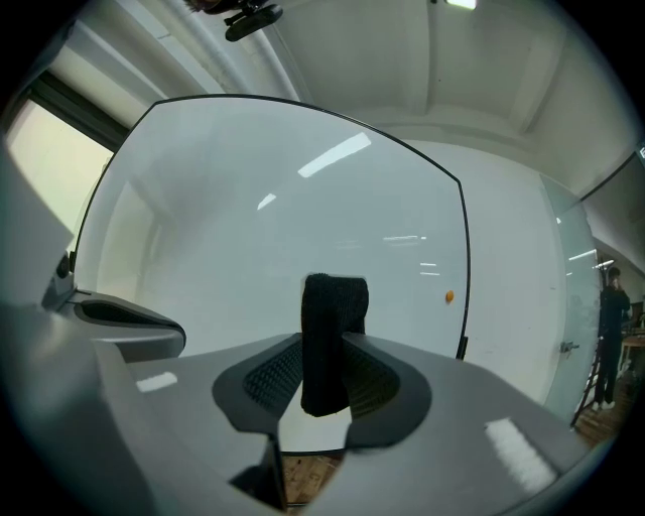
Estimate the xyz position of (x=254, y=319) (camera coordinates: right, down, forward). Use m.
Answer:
(-0.117, 0.109, 0.233)

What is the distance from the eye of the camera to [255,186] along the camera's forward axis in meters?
0.266

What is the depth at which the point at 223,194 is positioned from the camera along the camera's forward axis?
24.7 centimetres

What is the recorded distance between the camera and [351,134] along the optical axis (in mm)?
355

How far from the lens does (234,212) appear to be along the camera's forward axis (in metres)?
0.249

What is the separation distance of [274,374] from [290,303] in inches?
7.56

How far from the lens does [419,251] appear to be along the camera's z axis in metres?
0.349

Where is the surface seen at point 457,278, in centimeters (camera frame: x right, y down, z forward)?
(41.5, 7.3, 38.2)

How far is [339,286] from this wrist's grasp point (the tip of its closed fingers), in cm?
3.5

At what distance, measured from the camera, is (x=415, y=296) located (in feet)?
1.068

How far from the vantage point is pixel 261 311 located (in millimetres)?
238

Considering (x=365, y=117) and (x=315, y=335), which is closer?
(x=315, y=335)

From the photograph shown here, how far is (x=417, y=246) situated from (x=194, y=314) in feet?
1.637

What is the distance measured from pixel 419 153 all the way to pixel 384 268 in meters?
0.452

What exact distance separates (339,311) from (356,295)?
0.018 m

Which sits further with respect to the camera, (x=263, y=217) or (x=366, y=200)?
(x=366, y=200)

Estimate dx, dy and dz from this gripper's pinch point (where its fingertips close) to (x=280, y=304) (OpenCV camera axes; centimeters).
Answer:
(-6.6, 3.2, 14.2)

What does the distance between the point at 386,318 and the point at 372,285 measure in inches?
3.19

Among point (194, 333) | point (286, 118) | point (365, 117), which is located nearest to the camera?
point (194, 333)

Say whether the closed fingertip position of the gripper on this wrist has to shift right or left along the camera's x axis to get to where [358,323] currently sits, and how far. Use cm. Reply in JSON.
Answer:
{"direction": "right", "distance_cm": 3.2}

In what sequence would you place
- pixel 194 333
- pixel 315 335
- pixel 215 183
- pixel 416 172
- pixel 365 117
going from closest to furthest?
pixel 315 335
pixel 194 333
pixel 215 183
pixel 416 172
pixel 365 117

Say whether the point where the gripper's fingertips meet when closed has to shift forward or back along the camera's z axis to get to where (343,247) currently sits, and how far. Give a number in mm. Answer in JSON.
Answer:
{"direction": "forward", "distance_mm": 188}

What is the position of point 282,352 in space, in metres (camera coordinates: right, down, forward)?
(-0.023, 0.053, 0.074)

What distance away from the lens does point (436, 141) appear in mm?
1109

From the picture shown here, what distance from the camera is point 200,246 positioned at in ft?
0.737

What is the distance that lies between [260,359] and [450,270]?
0.518m

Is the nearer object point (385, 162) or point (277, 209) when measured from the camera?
point (277, 209)
